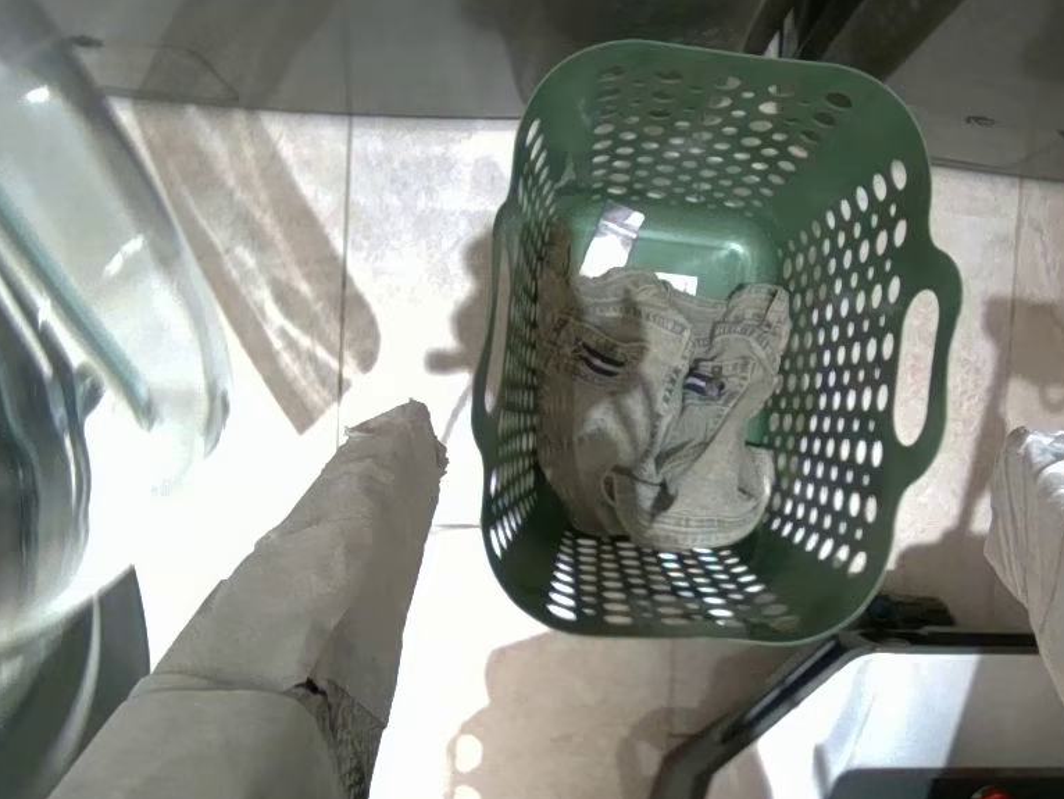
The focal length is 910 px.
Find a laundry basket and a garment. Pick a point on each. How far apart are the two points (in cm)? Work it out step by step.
Laundry basket: pixel (759, 149), depth ≈ 71.5 cm
Garment: pixel (660, 357), depth ≈ 83.2 cm
Difference across the image ≈ 16.7 cm
Depth difference = 83.2 − 71.5 = 11.7 cm
Total distance = √(difference across the image² + depth difference²) = √(16.7² + 11.7²) = 20.4 cm
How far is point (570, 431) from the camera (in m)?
0.825
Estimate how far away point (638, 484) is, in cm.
82.2
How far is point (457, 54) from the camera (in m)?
0.704
